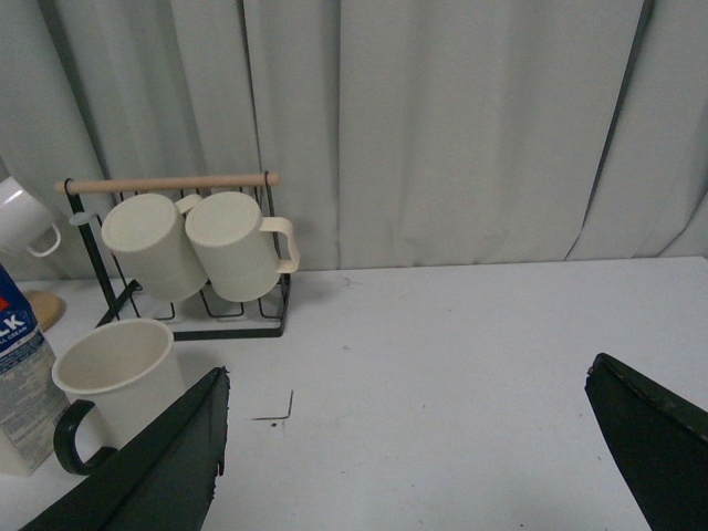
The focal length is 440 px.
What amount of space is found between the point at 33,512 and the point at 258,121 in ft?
1.385

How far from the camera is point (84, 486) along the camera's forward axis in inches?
2.58

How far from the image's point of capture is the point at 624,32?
1.516 feet

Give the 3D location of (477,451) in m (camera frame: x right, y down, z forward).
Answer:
(0.107, 0.158, 0.383)

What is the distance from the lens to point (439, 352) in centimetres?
49.6

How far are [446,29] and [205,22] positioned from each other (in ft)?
0.827

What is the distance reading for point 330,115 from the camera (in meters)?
0.518

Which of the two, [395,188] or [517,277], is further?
[517,277]

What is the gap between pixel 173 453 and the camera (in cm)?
7.4

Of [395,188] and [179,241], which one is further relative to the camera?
[395,188]

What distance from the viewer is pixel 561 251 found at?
644 millimetres

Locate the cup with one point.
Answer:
(114, 377)

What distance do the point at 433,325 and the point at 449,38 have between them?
0.326m

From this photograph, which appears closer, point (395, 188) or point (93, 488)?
point (93, 488)

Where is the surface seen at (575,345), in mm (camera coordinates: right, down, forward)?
(253, 86, 500)

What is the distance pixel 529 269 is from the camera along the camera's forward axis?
0.648m

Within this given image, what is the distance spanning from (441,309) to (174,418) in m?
0.507

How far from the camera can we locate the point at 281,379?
46.3 cm
